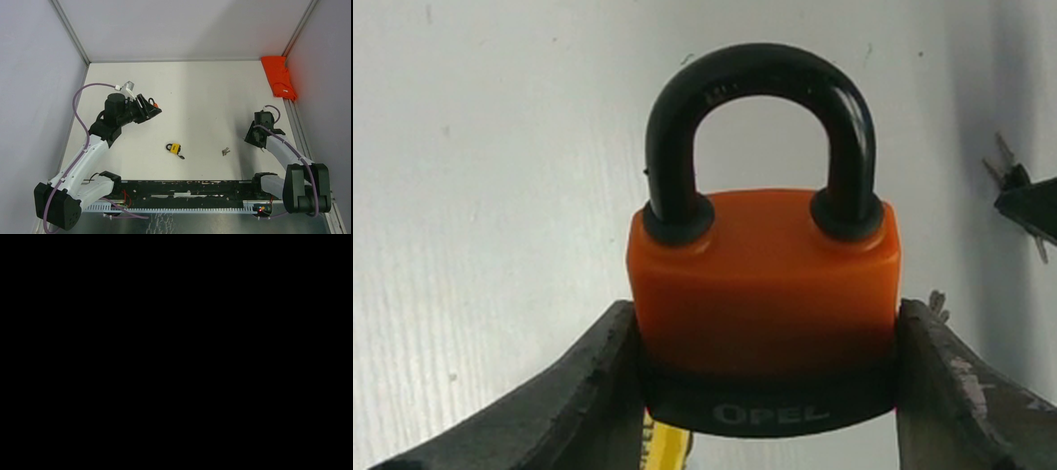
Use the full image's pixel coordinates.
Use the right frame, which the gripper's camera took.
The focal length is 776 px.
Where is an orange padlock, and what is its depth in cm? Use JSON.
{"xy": [765, 277], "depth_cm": 12.0}
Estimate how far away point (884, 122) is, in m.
0.480
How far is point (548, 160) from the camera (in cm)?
32.8
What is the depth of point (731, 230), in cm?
12.6
